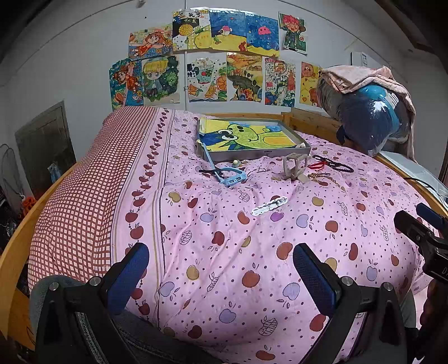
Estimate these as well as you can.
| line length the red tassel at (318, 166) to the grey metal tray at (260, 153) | 17 cm. |
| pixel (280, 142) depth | 57 cm. |
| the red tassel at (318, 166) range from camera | 36 cm. |
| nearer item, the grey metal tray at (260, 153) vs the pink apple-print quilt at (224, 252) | The pink apple-print quilt. |
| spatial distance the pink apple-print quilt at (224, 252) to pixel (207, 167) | 26 cm. |
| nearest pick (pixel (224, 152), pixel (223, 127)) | Pixel (224, 152). |
